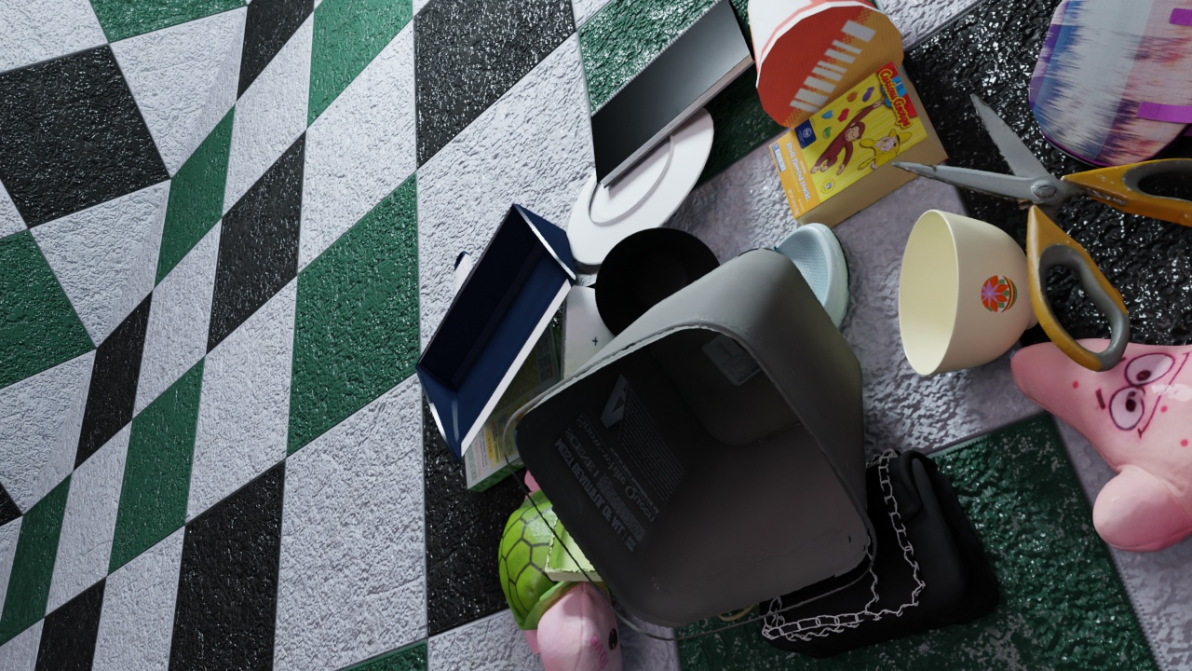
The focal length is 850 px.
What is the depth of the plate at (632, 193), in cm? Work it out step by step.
Opposite edges: (567, 235), (713, 138)
Physical size ≈ 18.8 cm
Apparent size = √((713 - 567)² + (235 - 138)²) = 175 px
Distance from the camera = focal length · physical size / apparent size = 850 · 18.8 / 175 = 91.3 cm
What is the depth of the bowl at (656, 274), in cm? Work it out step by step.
Opposite edges: (599, 315), (705, 243)
Physical size ≈ 12.6 cm
Apparent size = √((705 - 599)² + (315 - 243)²) = 128 px
Distance from the camera = focal length · physical size / apparent size = 850 · 12.6 / 128 = 83.7 cm
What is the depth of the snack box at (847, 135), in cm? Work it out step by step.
Opposite edges: (783, 191), (924, 107)
Physical size ≈ 14.2 cm
Apparent size = √((924 - 783)² + (191 - 107)²) = 164 px
Distance from the camera = focal length · physical size / apparent size = 850 · 14.2 / 164 = 73.6 cm
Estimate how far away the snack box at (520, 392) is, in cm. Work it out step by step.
Opposite edges: (562, 345), (468, 489)
Physical size ≈ 19.5 cm
Apparent size = √((562 - 468)² + (489 - 345)²) = 172 px
Distance from the camera = focal length · physical size / apparent size = 850 · 19.5 / 172 = 96.4 cm
